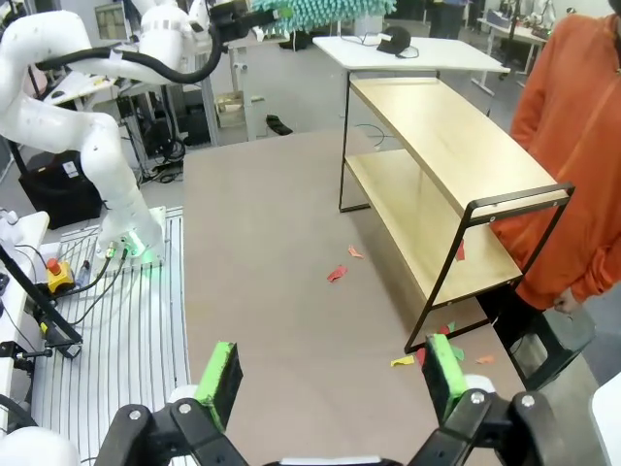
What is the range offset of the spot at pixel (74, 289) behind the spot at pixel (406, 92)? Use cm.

26 centimetres.

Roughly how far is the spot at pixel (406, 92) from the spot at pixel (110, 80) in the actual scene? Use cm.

212 centimetres.

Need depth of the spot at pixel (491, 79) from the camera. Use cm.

370 centimetres.

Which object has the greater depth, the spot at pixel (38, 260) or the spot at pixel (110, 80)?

The spot at pixel (110, 80).

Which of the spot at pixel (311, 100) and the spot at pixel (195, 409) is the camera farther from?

The spot at pixel (311, 100).

